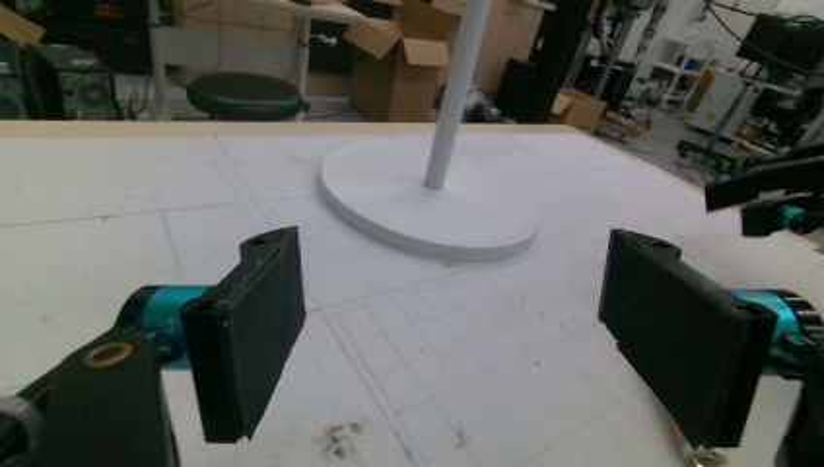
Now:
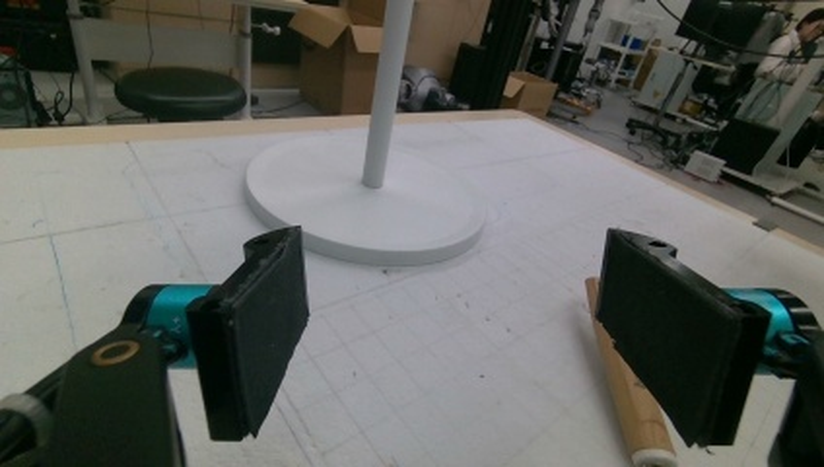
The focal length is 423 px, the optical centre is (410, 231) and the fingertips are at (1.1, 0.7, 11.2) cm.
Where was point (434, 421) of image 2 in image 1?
[495, 397]
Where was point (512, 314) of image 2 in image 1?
[564, 312]
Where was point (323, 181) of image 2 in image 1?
[389, 180]
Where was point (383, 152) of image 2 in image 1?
[446, 157]
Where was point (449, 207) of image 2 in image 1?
[505, 211]
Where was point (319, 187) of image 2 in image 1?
[386, 185]
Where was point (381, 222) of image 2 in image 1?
[443, 220]
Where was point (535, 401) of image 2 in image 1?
[588, 391]
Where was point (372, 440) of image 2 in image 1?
[439, 407]
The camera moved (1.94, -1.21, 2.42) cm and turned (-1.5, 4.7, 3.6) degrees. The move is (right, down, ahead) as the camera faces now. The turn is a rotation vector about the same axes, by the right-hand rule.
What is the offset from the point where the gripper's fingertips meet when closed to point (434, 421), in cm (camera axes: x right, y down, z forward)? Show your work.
In image 1: (495, 397)
Lens distortion: small
With the camera's turn undone = (495, 397) rotated by (1.5, -4.7, -3.6) degrees = (468, 378)
Parallax in y = 378 − 421 = -43 px
Pixels from centre = 378 − 231 = 147 px
Depth = (focal length × move down − pixels from centre × move ahead) ÷ parallax = (423 × (-1.21) − 147 × 2.42) ÷ (-43) = (-511.83 − 355.74) ÷ (-43) = -867.57 ÷ (-43) = 20.2 cm
Right of the camera = (x − centre x) × depth ÷ focal length = (434 − 410) × 20.2 ÷ 423 = 1.1 cm
Down from the camera = (y − centre y) × depth ÷ focal length = (421 − 231) × 20.2 ÷ 423 = 9.1 cm
From the fingertips = (right, down, depth) − fingertips = (1.1, 9.1, 20.2) − (1.1, 0.7, 11.2) = (0.0, 8.4, 9.0) cm
Between the fingers? no
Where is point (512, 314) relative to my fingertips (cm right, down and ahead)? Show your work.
In image 1: (564, 312)
Lens distortion: small
With the camera's turn undone = (564, 312) rotated by (1.5, -4.7, -3.6) degrees = (529, 290)
Parallax in y = 290 − 314 = -24 px
Pixels from centre = 290 − 231 = 59 px
Depth = (focal length × move down − pixels from centre × move ahead) ÷ parallax = (423 × (-1.21) − 59 × 2.42) ÷ (-24) = (-511.83 − 142.78) ÷ (-24) = -654.61 ÷ (-24) = 27.3 cm
Right of the camera = (x − centre x) × depth ÷ focal length = (512 − 410) × 27.3 ÷ 423 = 6.6 cm
Down from the camera = (y − centre y) × depth ÷ focal length = (314 − 231) × 27.3 ÷ 423 = 5.4 cm
From the fingertips = (right, down, depth) − fingertips = (6.6, 5.4, 27.3) − (1.1, 0.7, 11.2) = (5.5, 4.7, 16.1) cm
Between the fingers? no
